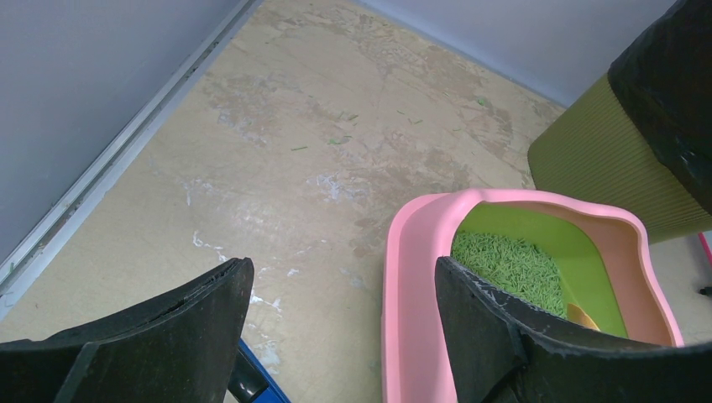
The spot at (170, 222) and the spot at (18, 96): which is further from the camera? spot at (170, 222)
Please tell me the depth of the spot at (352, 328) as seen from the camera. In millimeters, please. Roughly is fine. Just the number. 390
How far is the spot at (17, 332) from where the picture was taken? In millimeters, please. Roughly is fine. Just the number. 315
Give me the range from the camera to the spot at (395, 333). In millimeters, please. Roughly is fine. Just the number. 316
